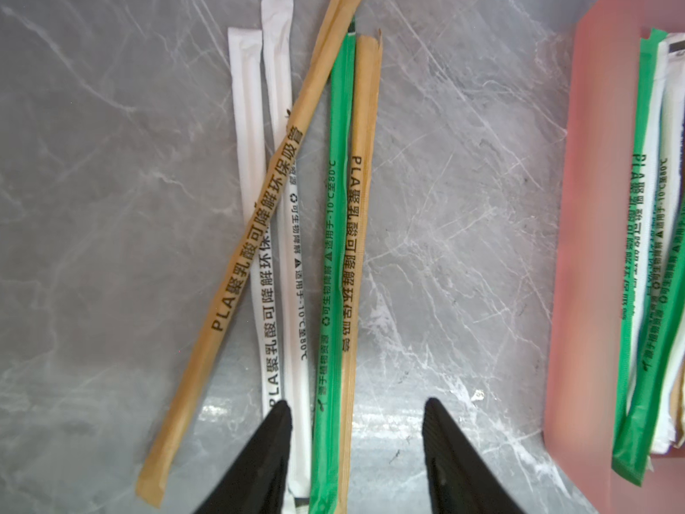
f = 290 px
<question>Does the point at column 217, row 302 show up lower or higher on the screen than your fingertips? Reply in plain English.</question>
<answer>In the image, the point at column 217, row 302 appears higher than the fingertips.</answer>
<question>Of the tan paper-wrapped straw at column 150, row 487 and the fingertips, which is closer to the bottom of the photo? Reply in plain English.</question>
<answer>The tan paper-wrapped straw at column 150, row 487 is nearer the bottom of the photo than the fingertips.</answer>
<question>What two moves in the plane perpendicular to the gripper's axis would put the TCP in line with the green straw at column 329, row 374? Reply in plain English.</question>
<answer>The alignment correction needed for the green straw at column 329, row 374 in the tool frame is 15 millimetres to the left and 23 millimetres down.</answer>
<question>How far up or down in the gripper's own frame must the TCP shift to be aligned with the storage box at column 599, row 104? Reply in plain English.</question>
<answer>For the arm to point straight at the storage box at column 599, row 104, its up/down shift in gripper coordinates is 83 millimetres up.</answer>
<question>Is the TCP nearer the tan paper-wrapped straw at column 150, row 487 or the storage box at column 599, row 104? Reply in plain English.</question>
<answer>Measured against the tan paper-wrapped straw at column 150, row 487 and the storage box, the gripper tips sit closer to the tan paper-wrapped straw.</answer>
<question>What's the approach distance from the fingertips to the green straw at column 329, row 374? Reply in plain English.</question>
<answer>For the fingertips to be even with the green straw at column 329, row 374, the arm must advance 36 millimetres.</answer>
